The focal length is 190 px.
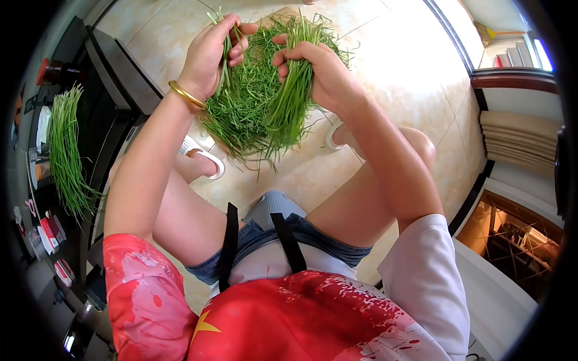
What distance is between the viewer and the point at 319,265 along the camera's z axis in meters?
0.327

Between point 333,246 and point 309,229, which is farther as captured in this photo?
point 309,229

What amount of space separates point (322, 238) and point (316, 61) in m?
0.345

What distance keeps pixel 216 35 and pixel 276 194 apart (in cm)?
61.9

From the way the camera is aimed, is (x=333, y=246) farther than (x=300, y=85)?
Yes

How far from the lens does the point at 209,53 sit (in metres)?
0.162

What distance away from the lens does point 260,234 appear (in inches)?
16.99

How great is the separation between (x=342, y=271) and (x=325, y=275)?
13.8 cm

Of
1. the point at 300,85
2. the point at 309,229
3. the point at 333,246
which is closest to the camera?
the point at 300,85

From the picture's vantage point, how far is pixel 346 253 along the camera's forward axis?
0.368 m

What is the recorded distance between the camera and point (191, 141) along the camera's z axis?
0.608 meters

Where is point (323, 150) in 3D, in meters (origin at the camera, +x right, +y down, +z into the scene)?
(0.139, -0.095, 0.734)

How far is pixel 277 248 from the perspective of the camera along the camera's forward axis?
0.354 metres

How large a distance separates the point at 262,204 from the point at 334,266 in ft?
1.354

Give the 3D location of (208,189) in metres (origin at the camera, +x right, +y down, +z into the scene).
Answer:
(-0.321, 0.062, 0.695)

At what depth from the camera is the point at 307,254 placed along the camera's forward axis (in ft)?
1.111

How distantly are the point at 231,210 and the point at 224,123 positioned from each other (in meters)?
0.355

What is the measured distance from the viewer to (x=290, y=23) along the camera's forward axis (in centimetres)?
57.8

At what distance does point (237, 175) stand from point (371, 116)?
0.588 metres

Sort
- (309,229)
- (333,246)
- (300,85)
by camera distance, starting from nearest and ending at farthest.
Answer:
(300,85) → (333,246) → (309,229)

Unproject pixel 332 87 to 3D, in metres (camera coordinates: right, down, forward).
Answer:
(0.053, -0.104, 0.200)

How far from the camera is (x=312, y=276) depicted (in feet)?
0.774
